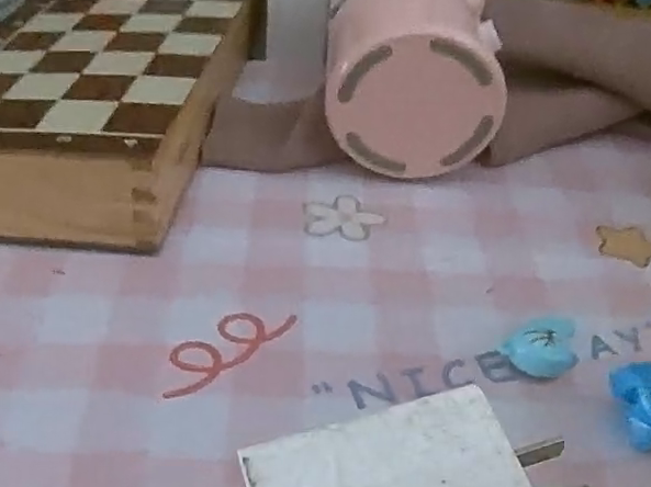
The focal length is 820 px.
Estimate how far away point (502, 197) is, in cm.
41.4
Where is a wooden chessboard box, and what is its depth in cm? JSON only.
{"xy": [67, 127], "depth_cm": 32.5}
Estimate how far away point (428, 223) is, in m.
0.389
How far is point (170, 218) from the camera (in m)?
0.357
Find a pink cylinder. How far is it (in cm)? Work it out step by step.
Pixel: (415, 78)
Edges: (328, 51), (497, 51)
Span in the image = 497 - 328 = 169 px
Real span ≈ 7.9 cm
Depth = focal length * real span / span in the image = 820 * 7.9 / 169 = 38.3 cm
